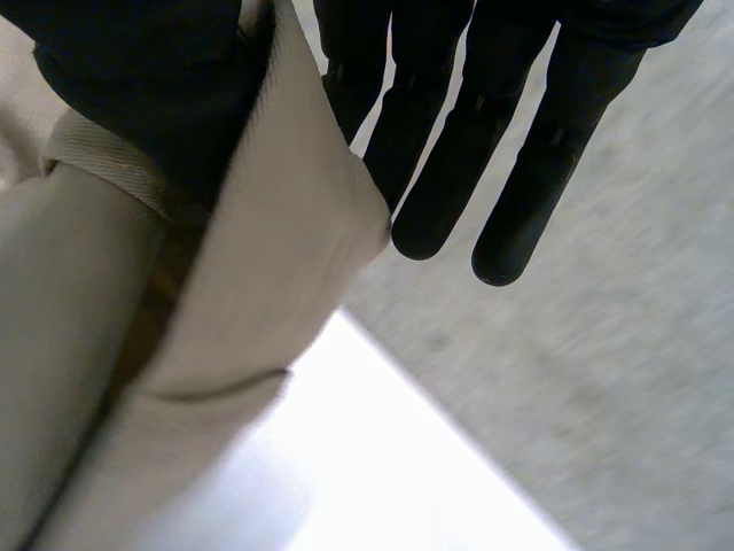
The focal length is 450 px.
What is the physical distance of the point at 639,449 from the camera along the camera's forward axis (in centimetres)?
56.0

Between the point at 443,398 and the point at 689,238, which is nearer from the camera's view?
the point at 689,238

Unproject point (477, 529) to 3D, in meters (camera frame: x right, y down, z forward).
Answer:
(0.122, 0.275, 0.479)

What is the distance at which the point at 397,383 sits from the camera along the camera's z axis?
0.629 metres

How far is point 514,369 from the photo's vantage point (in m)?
0.612

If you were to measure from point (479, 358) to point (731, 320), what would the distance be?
292mm

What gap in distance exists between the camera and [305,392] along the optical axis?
472 mm

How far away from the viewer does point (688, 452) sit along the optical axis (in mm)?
539

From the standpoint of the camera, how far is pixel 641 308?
54.9 cm

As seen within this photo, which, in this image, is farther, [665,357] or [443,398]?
[443,398]

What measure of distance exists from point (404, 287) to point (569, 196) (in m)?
0.252

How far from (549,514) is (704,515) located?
6.88 inches

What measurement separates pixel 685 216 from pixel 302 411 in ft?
1.605

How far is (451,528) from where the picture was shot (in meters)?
0.450

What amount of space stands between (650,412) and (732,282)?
0.179 m

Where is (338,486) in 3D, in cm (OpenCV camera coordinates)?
(-2.1, 18.8, 39.5)

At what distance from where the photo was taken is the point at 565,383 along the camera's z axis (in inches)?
23.16

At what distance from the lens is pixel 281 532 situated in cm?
32.1

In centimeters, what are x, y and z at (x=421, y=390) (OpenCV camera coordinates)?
(8.5, 17.4, 66.0)

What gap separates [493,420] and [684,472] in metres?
0.227
